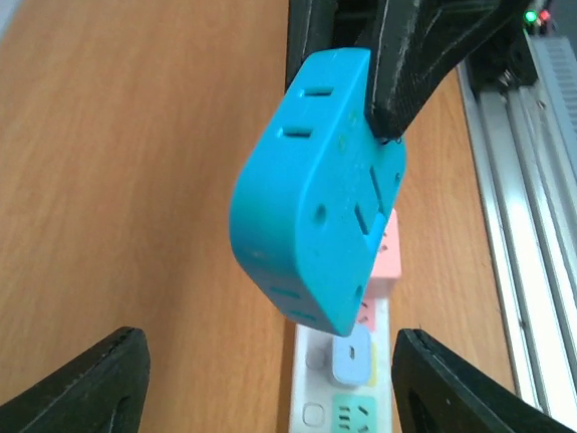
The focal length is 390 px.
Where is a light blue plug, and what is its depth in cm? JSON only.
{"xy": [318, 184], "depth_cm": 7.7}
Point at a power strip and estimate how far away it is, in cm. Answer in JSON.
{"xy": [329, 410], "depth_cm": 30.6}
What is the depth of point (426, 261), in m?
0.379
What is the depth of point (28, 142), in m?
0.532
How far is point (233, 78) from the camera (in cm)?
53.0
